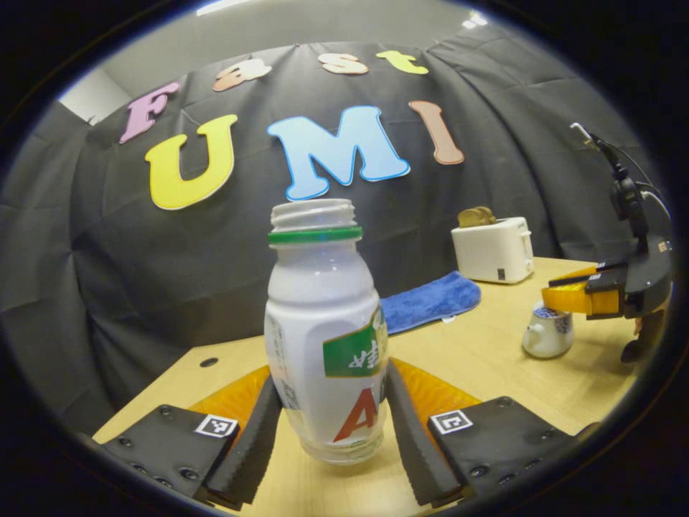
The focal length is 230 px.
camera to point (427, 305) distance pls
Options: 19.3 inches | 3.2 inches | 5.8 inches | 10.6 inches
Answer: 19.3 inches
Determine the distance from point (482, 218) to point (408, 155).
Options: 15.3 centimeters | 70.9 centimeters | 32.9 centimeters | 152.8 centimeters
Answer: 32.9 centimeters
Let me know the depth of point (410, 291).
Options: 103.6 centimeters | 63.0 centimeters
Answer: 63.0 centimeters
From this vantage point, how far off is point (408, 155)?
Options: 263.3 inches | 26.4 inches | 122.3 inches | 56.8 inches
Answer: 26.4 inches
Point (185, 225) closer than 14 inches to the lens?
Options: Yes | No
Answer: No
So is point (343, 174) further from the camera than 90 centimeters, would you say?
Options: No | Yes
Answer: No
